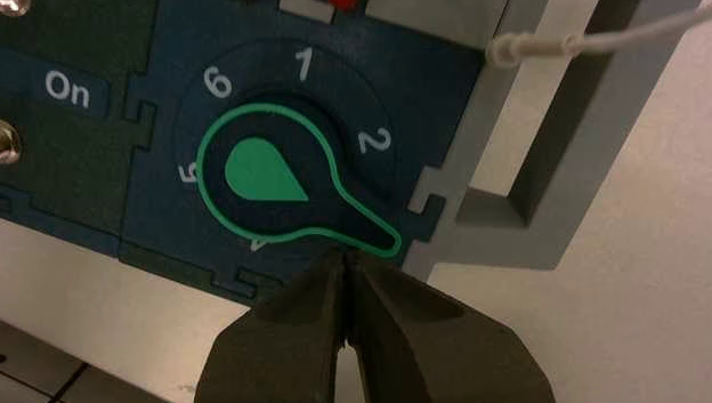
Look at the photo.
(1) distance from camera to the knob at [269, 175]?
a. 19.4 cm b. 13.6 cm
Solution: b
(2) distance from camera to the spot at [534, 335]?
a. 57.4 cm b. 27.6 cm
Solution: b
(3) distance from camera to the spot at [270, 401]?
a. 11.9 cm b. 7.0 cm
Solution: b
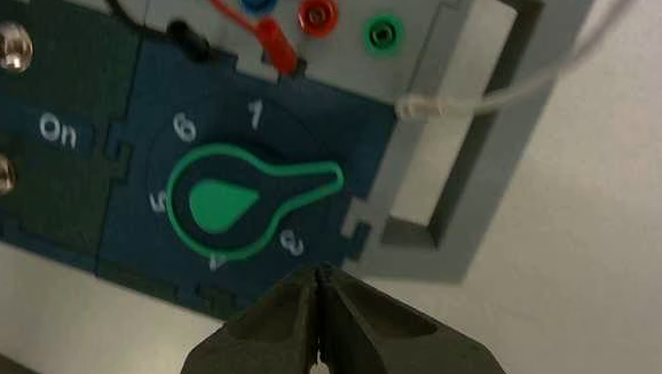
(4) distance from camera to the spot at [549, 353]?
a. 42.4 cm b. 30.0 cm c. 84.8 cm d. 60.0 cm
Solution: b
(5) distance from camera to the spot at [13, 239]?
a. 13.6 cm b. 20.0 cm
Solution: b
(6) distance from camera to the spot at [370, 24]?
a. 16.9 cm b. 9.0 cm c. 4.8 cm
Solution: a
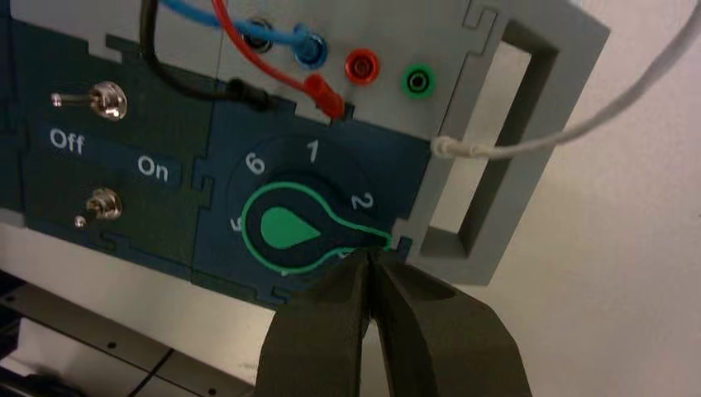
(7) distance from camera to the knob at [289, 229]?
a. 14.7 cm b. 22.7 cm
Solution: a
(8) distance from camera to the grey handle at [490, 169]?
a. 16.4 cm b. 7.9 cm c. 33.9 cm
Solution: a
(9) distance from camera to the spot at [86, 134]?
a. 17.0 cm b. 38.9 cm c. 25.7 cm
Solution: a
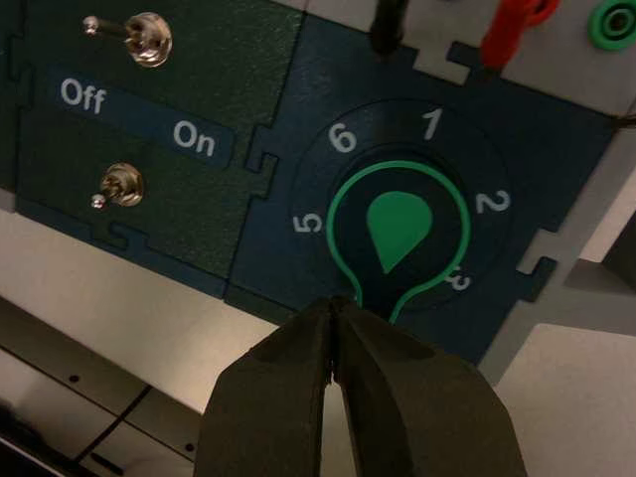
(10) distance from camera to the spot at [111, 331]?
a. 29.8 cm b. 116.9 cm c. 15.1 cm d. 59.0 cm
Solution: a
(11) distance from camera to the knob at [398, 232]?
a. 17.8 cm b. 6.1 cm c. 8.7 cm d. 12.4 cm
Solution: d
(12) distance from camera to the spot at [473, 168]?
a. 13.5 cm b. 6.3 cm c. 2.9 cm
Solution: a
